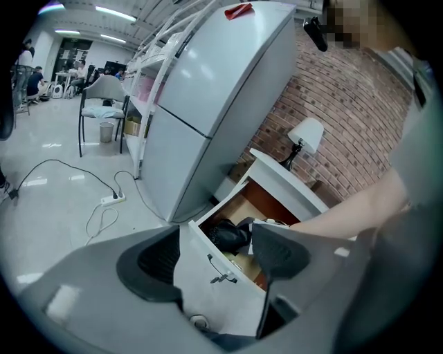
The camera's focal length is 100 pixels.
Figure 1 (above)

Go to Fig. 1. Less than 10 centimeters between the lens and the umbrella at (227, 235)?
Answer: No.
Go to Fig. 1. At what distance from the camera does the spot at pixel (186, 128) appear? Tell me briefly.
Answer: Estimated at 43.2 centimeters.
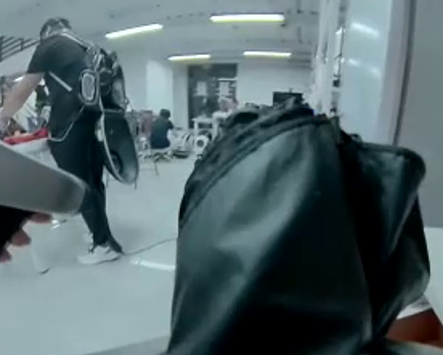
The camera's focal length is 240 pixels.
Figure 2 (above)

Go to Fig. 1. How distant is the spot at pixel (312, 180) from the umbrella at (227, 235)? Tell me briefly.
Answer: Just about 79.9 centimeters.
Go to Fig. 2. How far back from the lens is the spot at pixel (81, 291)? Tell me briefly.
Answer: 130.9 centimeters or so.
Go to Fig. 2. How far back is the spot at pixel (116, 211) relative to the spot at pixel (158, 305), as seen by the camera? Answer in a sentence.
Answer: My estimate is 128.7 centimeters.
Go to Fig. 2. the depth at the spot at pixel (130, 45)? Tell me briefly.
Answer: Close to 494.2 centimeters.
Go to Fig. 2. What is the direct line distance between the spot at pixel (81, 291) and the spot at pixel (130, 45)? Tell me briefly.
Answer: Straight line: 507.6 centimeters.
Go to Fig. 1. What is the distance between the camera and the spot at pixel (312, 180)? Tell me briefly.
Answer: Close to 65.3 centimeters.
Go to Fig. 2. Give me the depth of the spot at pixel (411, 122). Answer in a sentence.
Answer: It's roughly 39.1 centimeters from the lens.
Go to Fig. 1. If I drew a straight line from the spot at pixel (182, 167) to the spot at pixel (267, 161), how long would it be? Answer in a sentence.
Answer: My estimate is 37.3 centimeters.
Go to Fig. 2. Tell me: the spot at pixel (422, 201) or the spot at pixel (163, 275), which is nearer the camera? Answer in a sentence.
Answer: The nearer one is the spot at pixel (422, 201).
